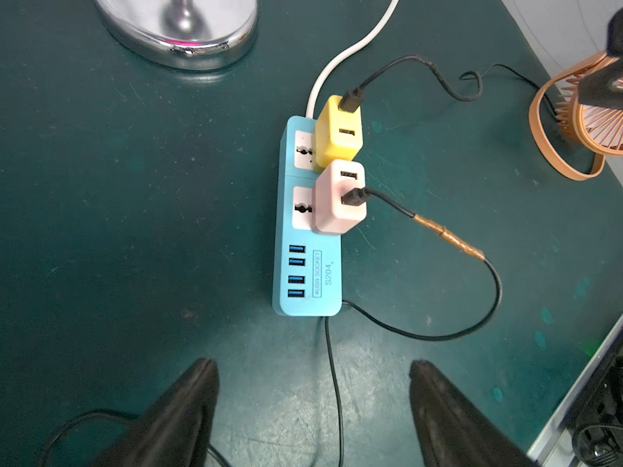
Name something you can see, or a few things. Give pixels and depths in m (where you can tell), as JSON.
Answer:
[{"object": "light-blue power strip", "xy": [306, 278], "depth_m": 0.197}, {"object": "pink adapter", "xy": [338, 200], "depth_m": 0.170}, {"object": "yellow adapter", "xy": [338, 133], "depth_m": 0.185}, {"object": "taped splice", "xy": [448, 239]}]

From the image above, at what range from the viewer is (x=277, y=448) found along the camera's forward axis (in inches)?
7.56

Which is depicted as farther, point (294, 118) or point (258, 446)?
point (294, 118)

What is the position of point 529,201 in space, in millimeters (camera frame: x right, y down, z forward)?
(281, -39, 332)

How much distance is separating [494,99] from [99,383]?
511 mm

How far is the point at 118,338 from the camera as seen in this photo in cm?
18.0

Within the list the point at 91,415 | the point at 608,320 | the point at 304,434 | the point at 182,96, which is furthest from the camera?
the point at 608,320

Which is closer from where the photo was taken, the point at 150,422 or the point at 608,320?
the point at 150,422

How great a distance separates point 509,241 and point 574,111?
197mm

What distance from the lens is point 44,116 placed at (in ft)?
0.648

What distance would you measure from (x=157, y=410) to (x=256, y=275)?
14.5 centimetres

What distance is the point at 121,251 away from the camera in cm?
19.2

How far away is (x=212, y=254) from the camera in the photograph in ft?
0.686

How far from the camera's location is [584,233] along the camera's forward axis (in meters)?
0.349

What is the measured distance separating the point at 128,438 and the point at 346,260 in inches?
7.63

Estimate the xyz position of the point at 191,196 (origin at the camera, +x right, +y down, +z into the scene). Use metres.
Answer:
(-0.098, -0.029, 0.214)

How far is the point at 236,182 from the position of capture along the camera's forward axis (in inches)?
8.97

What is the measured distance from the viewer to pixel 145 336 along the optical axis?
184mm
